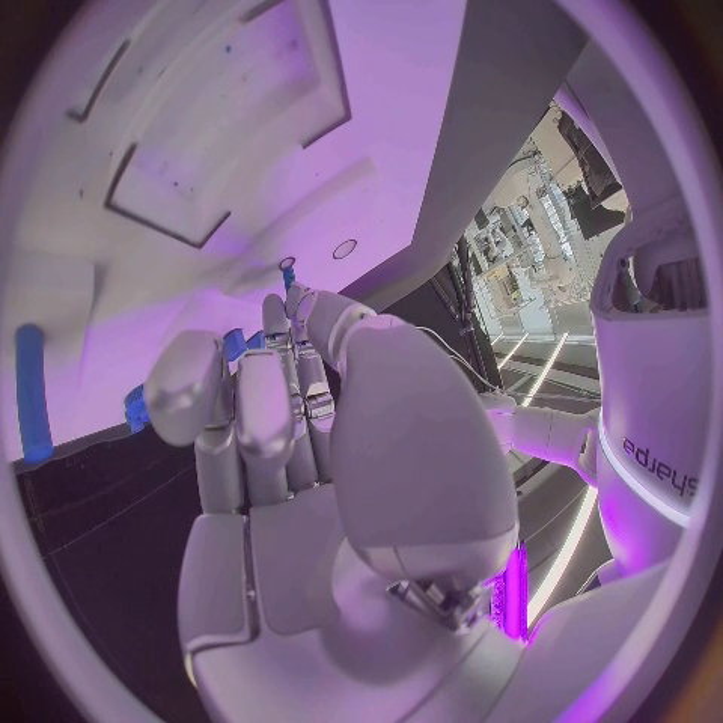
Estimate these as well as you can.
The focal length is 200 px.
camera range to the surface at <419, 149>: 97 mm
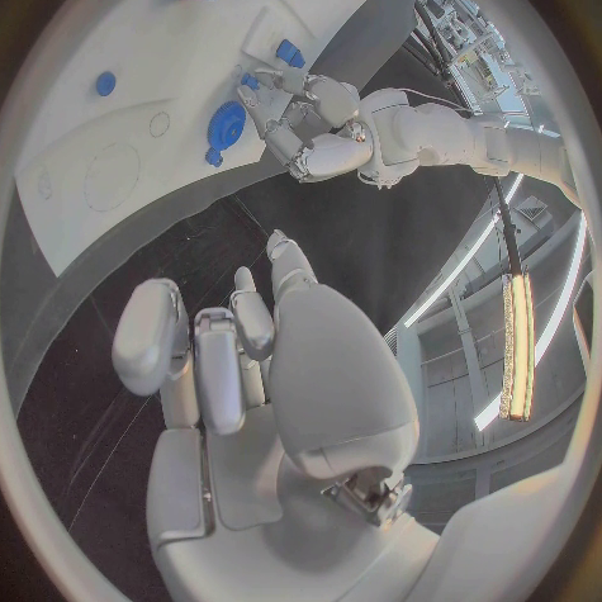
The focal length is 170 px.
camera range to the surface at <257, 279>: 846 mm
